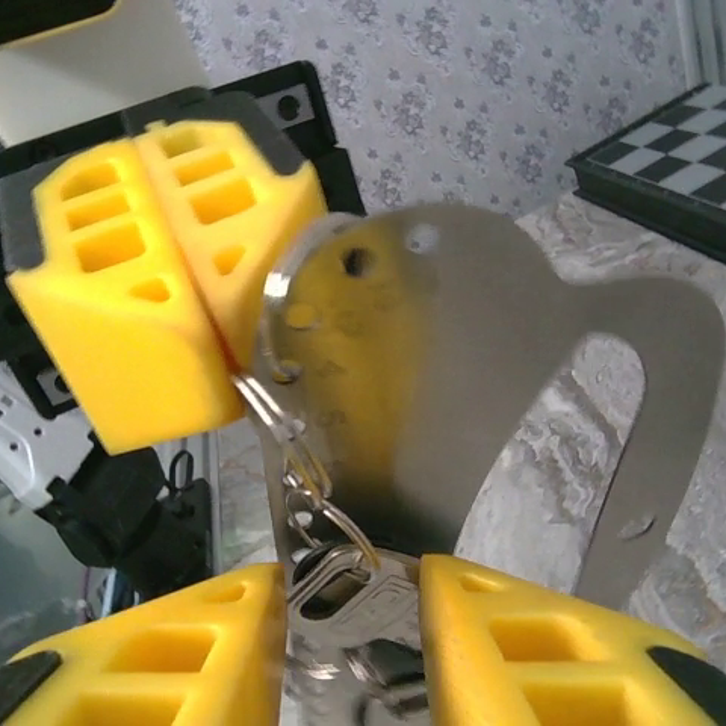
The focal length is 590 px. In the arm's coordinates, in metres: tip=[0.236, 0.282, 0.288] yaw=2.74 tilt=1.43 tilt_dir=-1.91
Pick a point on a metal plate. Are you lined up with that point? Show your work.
Metal plate: pixel (427, 321)
Spot straight below the gripper: (361, 597)
Error right in the picture: about 0.026 m
Error up in the picture: about 0.014 m
Picture right, in the arm's axes = (cos(yaw), sin(yaw)) = (cos(2.74), sin(2.74)) = (-0.920, 0.391)
Picture up, in the arm's axes = (-sin(yaw), cos(yaw)) = (-0.391, -0.920)
Move = error right * picture right + error up * picture up = 0.026 * (-0.920, 0.391) + 0.014 * (-0.391, -0.920) = (-0.029, -0.003) m
New position = tip + move = (0.236, 0.282) + (-0.029, -0.003) = (0.207, 0.279) m
Distance to move = sqrt((-0.029)^2 + (-0.003)^2) = 0.029 m
Lined up (within 0.02 m)? 0.029 >= 0.02, so no
